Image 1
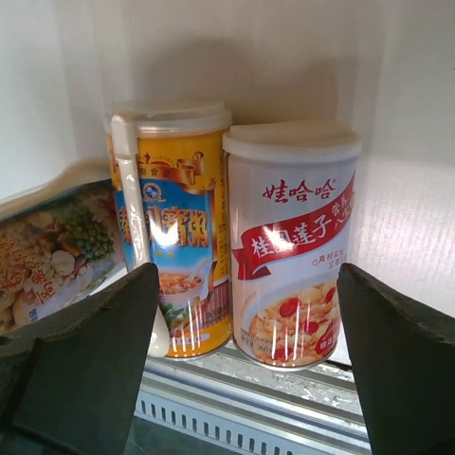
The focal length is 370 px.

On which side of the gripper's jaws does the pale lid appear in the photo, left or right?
right
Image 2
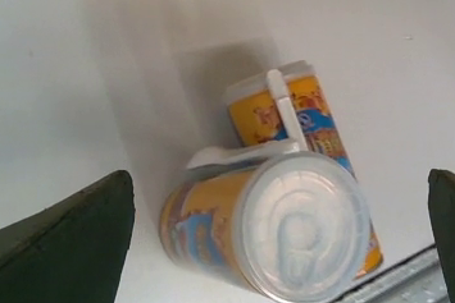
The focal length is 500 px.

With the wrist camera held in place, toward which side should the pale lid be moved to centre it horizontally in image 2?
left
